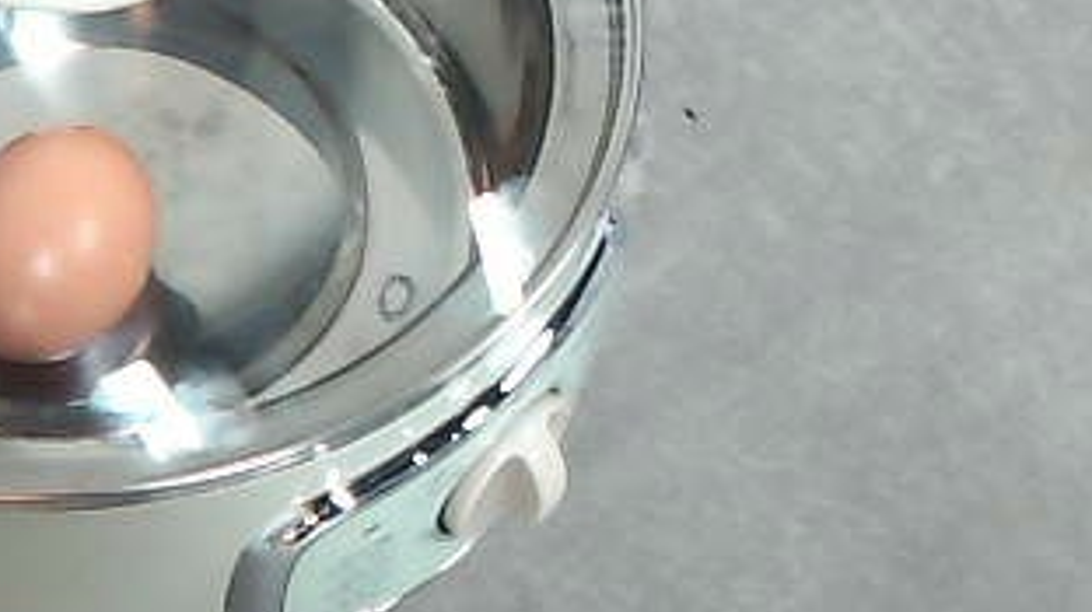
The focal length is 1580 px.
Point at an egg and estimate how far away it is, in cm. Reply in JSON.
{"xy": [50, 246], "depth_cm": 34.7}
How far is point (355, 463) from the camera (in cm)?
29.8
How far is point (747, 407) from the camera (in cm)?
46.7
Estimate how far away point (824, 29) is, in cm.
53.8
